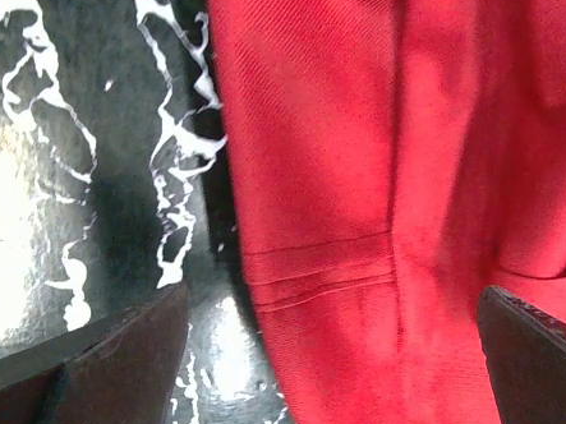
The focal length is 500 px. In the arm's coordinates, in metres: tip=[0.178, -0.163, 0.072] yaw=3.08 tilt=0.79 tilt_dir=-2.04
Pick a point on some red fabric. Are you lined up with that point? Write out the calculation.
Red fabric: at (470, 105)
Going straight down, the gripper lands at: (303, 275)
Error right in the picture ≈ 0.058 m
Error up in the picture ≈ 0.060 m
Picture right, in the arm's axes = (cos(yaw), sin(yaw)) = (cos(3.08), sin(3.08)) = (-0.998, 0.062)
Picture up, in the arm's axes = (-sin(yaw), cos(yaw)) = (-0.062, -0.998)
Move = error right × picture right + error up × picture up = 0.058 × (-0.998, 0.062) + 0.060 × (-0.062, -0.998) = (-0.062, -0.056) m
New position = tip + move = (0.178, -0.163) + (-0.062, -0.056) = (0.116, -0.219) m
Length of the move = √((-0.062)² + (-0.056)²) = 0.084 m
Lined up (within 0.02 m)? 0.084 ≥ 0.02, so no
